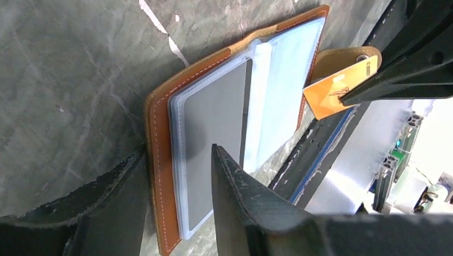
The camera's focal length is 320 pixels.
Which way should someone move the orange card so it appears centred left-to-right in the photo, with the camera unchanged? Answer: left
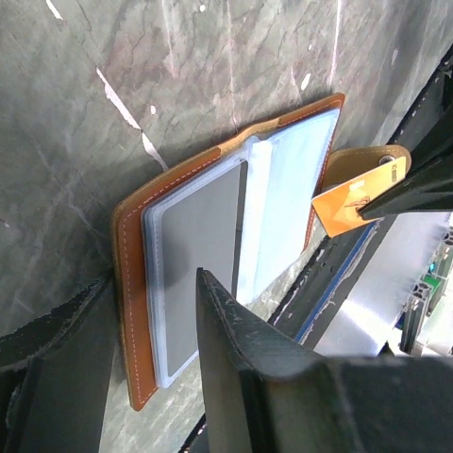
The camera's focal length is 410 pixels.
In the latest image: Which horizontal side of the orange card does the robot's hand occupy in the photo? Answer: left
